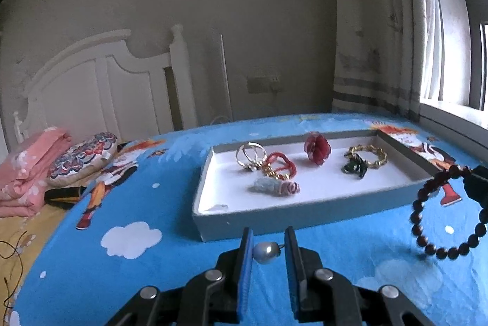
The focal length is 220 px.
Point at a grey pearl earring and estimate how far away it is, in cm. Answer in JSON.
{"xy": [266, 253], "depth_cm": 12.0}
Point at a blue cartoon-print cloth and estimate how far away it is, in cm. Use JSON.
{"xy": [137, 266], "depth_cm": 17.0}
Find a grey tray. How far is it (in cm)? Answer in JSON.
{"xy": [305, 212], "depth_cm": 19.3}
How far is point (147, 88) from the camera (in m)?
0.84
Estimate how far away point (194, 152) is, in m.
0.40
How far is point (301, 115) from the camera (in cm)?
56.7
